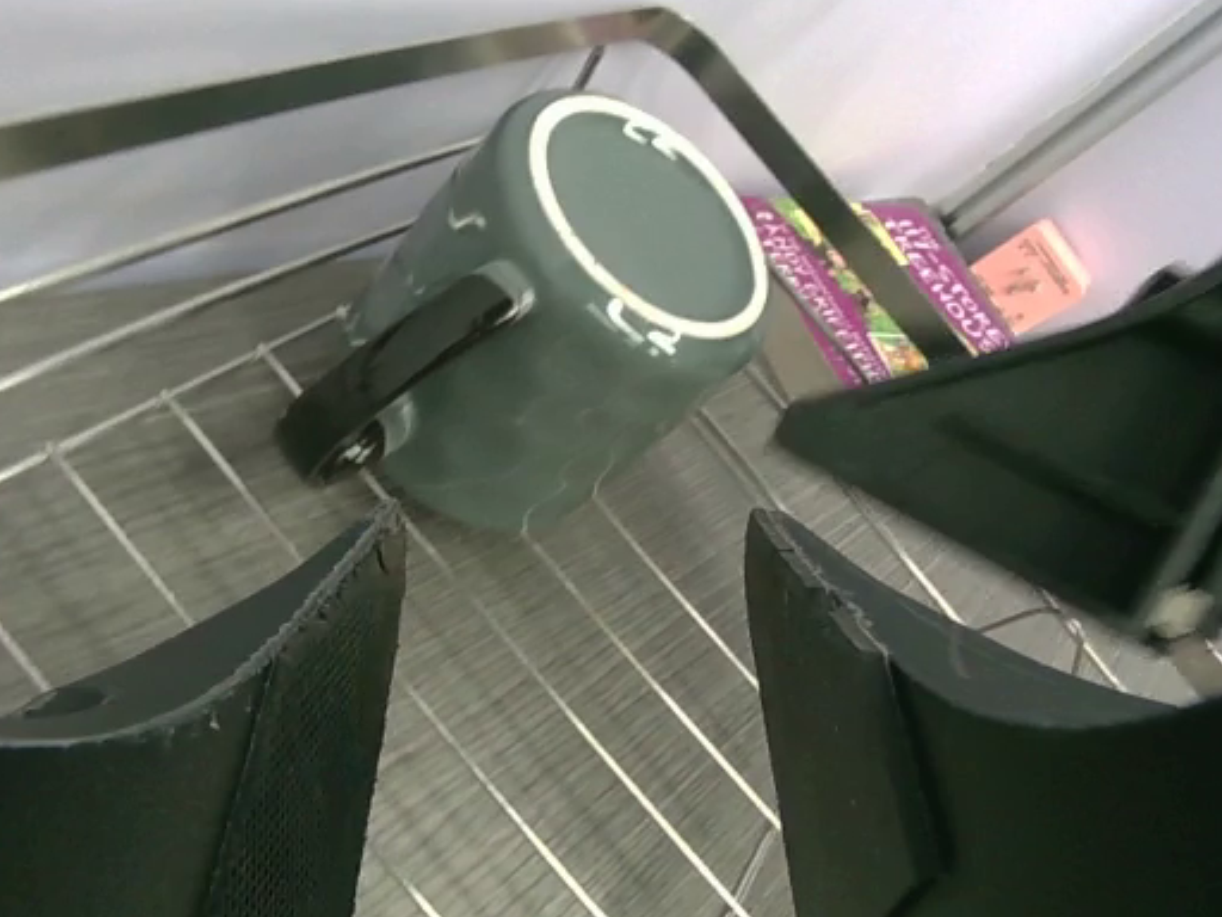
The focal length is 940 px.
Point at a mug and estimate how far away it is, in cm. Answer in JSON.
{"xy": [574, 290], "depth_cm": 19.3}
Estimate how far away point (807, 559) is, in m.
0.12
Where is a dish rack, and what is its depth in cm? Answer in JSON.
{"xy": [65, 481], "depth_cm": 22.2}
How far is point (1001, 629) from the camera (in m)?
0.44
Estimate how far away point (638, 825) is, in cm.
27.0
